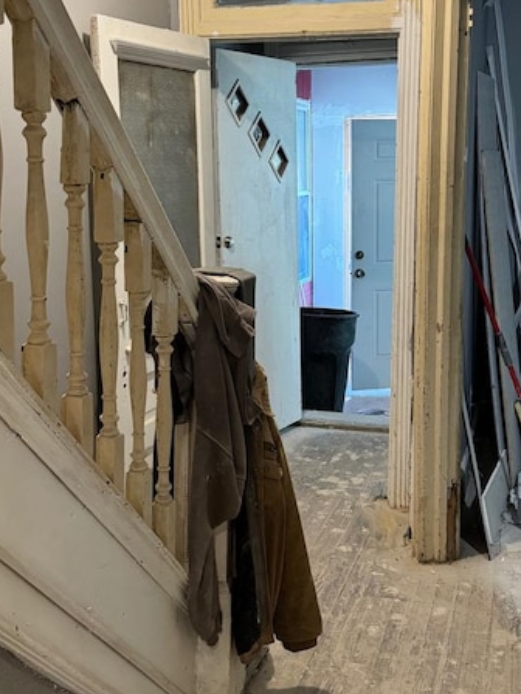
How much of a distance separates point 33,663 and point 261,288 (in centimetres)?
281

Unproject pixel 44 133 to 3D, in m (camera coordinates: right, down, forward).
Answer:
(-0.37, -0.37, 1.49)

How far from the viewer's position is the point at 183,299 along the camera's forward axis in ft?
6.46

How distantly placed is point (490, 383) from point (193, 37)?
1.98 metres

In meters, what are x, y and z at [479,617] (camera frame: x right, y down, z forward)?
(0.70, 0.86, 2.81)

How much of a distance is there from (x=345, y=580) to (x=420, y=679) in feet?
1.98

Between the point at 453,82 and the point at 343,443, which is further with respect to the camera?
the point at 343,443

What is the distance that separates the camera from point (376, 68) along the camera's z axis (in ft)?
20.4

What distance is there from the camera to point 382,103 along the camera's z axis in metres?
6.30

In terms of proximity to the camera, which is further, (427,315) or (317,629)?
(427,315)

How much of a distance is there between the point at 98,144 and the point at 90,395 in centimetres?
47

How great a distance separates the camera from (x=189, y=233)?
3.70 m

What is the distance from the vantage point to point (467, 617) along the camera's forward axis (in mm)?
2814

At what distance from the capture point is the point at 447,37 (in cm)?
278

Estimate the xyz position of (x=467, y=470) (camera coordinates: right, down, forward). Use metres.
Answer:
(0.81, 0.48, 3.41)

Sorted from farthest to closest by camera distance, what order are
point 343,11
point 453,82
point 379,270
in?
point 379,270 → point 343,11 → point 453,82

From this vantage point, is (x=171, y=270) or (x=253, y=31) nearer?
(x=171, y=270)

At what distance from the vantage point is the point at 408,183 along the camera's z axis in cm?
336

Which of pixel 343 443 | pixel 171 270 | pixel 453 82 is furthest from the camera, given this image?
pixel 343 443

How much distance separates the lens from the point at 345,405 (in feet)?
20.0

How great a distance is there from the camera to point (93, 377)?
3.20 m

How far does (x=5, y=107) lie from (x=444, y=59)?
1.41m

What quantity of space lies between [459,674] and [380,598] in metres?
0.47
